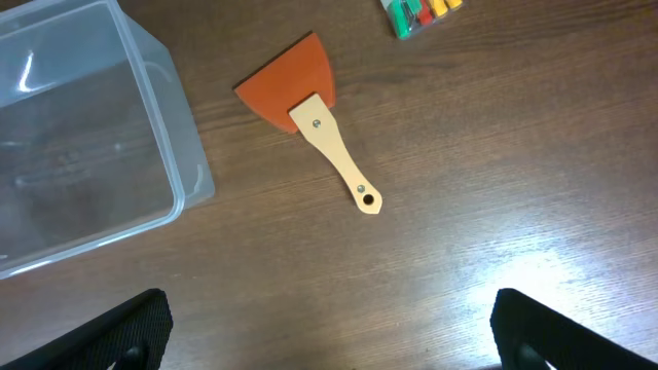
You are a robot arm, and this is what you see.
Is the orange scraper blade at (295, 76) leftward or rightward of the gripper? Left.
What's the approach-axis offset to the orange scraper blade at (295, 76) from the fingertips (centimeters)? Approx. 27.0 cm.
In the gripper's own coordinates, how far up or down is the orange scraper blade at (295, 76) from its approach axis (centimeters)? 3.1 cm up.
